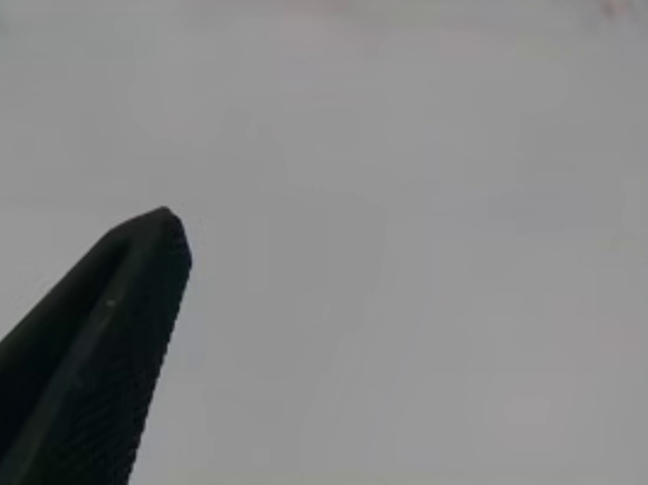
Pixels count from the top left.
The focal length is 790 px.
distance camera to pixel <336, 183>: 36.0 cm.
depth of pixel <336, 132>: 38.9 cm.
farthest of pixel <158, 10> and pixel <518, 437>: Pixel <158, 10>.
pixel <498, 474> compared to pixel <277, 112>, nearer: Pixel <498, 474>.
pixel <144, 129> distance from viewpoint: 39.1 cm.
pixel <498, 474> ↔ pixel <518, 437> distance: 1.6 cm.
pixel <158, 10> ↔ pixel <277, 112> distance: 12.7 cm.
